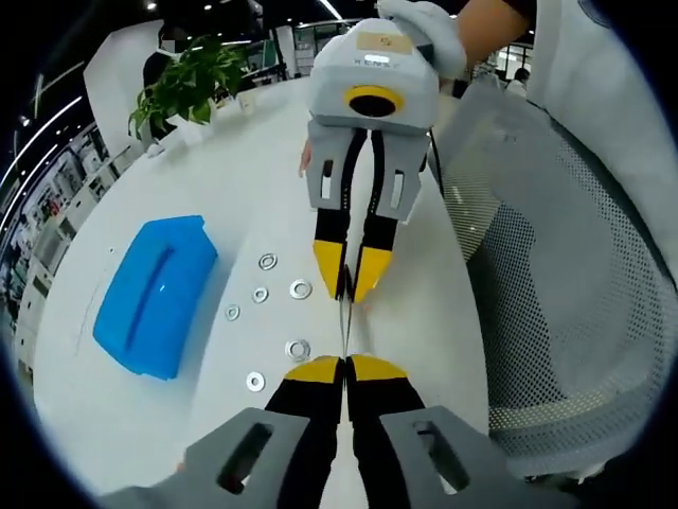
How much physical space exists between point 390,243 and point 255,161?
333mm

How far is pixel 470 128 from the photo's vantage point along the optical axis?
24.8 centimetres

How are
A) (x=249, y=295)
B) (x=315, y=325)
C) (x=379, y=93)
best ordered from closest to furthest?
1. (x=379, y=93)
2. (x=315, y=325)
3. (x=249, y=295)

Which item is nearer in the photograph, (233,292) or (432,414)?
(432,414)

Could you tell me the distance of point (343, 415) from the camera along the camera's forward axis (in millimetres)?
131

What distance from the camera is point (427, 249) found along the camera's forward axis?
8.38 inches

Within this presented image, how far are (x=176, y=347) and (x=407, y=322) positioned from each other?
0.687 ft

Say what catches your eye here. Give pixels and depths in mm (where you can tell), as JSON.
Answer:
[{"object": "mesh chair", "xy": [551, 298]}, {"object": "tweezers", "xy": [344, 323], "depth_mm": 174}, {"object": "potted plant", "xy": [192, 89]}]

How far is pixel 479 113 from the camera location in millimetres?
226

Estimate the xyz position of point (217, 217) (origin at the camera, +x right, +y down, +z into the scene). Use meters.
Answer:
(-0.174, -0.052, 0.273)

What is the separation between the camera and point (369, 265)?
153mm

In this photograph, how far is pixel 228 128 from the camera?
1.841ft

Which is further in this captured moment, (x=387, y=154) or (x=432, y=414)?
(x=387, y=154)

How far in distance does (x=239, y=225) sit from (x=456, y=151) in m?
0.325

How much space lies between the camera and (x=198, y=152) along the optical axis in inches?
18.49

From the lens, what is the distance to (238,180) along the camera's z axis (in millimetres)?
328

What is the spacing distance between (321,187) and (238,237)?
0.150m

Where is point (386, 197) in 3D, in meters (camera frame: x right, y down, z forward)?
(0.028, -0.038, 0.142)
